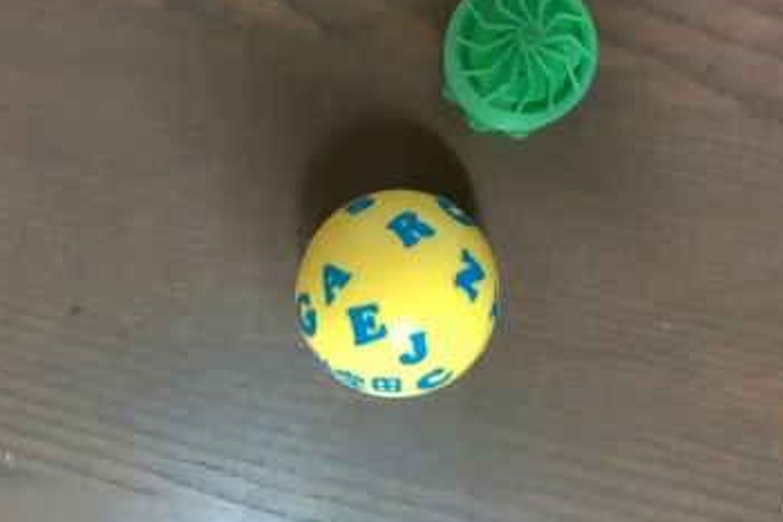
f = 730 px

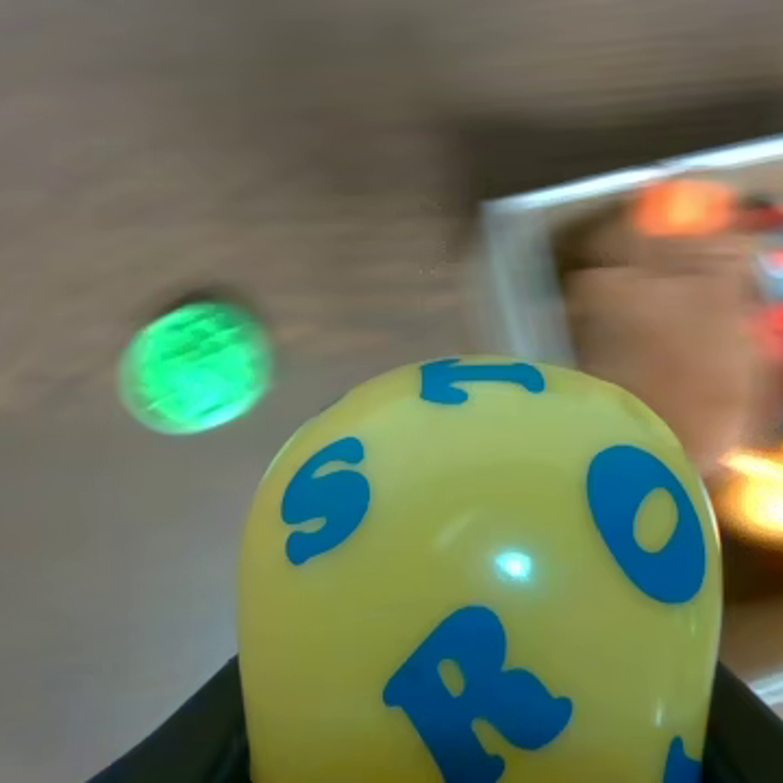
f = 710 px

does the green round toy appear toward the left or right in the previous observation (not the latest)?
right
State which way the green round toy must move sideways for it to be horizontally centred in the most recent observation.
right
